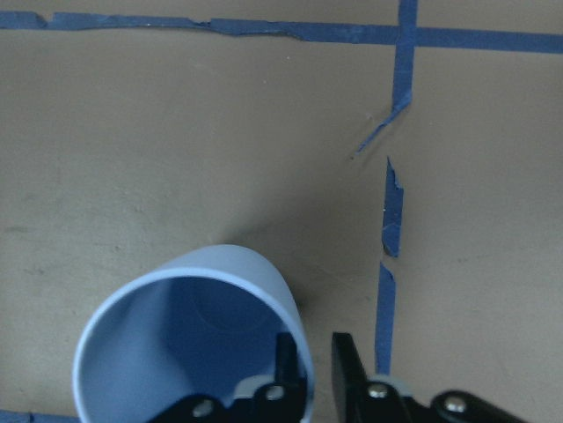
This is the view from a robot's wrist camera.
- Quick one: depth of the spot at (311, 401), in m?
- roughly 0.135 m
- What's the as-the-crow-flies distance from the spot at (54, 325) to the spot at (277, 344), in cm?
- roughly 16.8 cm
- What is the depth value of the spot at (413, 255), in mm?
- roughly 227 mm
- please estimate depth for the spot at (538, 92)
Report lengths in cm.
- roughly 21.6 cm
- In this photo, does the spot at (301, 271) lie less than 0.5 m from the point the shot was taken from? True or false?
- true
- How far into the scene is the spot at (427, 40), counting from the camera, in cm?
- roughly 21.6 cm
